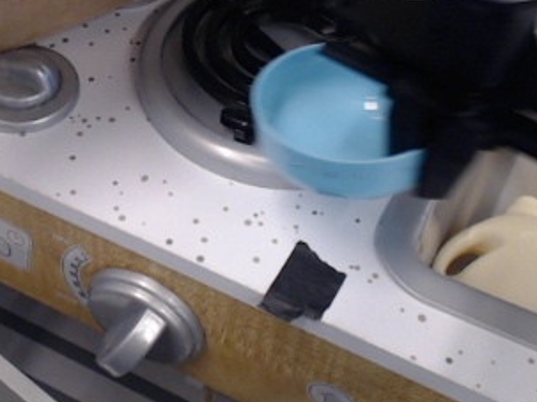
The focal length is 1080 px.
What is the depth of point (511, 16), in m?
0.338
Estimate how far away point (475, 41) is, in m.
0.353
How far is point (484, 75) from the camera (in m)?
0.360
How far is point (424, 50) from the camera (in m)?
0.370
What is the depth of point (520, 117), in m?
0.379
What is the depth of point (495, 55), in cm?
35.2
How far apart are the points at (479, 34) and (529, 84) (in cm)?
3.0
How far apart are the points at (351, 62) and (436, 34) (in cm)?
4.9
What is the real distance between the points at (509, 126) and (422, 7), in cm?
5.2
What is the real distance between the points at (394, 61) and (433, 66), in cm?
2.6
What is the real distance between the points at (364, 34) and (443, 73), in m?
0.044
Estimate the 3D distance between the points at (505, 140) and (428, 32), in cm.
5.3
